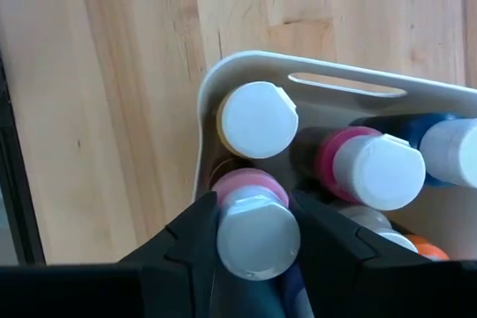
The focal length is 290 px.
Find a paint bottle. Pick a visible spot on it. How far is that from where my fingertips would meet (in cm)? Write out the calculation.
Where the fingertips would meet: pixel (260, 205), depth ≈ 10.9 cm
Paint bottle: pixel (256, 114), depth ≈ 10.0 cm
Ahead = object depth - fingertip depth = 10.0 - 10.9 = -0.9 cm
Right of the fingertips ≈ -0.2 cm
Down from the fingertips ≈ -3.3 cm
Total distance = √(ahead² + right² + down²) = √((-0.9)² + (-0.2)² + (-3.3)²) = 3.4 cm
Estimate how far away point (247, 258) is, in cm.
8.9
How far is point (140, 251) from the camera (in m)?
0.06
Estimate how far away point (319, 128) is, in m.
0.19
